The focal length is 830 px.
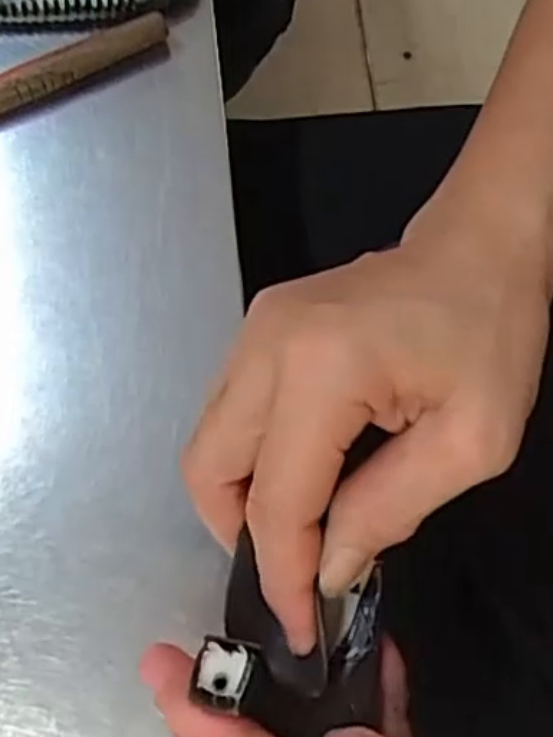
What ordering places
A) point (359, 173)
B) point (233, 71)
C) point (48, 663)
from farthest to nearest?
point (233, 71)
point (359, 173)
point (48, 663)

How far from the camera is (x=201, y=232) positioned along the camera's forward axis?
37.1 cm

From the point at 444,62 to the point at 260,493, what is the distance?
1234mm

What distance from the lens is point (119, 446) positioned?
354 mm

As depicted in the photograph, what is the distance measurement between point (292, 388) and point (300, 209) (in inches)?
12.57

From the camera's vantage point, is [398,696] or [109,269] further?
[109,269]

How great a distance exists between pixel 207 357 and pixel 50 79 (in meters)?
0.147

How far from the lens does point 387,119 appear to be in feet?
1.763

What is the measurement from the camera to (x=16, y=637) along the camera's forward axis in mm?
339

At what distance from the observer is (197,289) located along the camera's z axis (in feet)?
1.199

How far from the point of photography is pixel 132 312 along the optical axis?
364 millimetres

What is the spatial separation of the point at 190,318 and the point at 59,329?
5.6 centimetres

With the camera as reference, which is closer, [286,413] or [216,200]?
[286,413]

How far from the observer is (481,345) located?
0.720ft

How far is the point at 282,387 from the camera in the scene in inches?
8.57

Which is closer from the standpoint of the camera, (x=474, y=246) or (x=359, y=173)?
(x=474, y=246)

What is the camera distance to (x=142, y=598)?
345 millimetres

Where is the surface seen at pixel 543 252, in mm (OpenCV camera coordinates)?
(78, -34, 237)

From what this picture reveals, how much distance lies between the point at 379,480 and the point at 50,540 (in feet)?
0.556

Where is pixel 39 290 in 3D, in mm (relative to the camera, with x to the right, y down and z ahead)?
(-103, -34, 363)

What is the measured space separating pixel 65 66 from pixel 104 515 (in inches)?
7.84

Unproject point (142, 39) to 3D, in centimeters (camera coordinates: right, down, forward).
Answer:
(-6.3, -15.5, 37.8)

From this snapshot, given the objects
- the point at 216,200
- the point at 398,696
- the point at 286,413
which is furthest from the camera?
the point at 216,200
